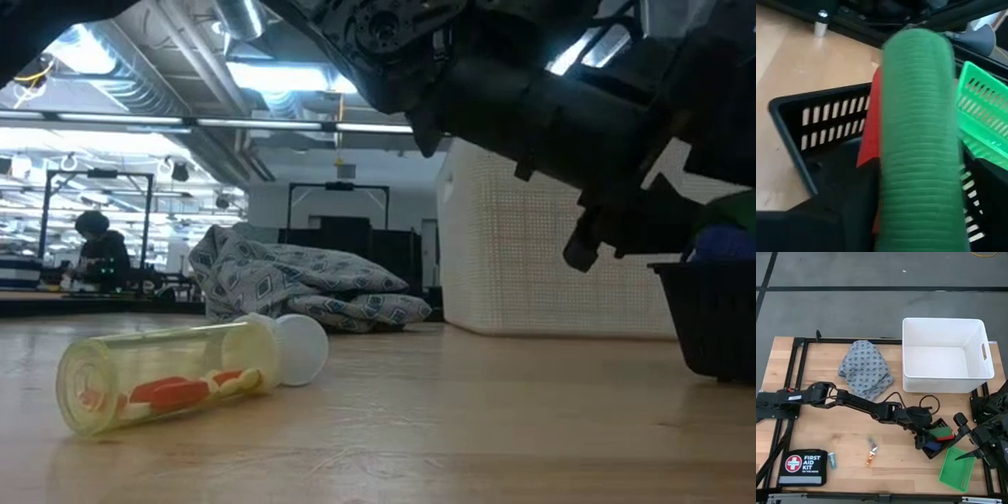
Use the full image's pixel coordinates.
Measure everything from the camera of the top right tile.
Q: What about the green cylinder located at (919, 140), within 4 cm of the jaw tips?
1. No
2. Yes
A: 2
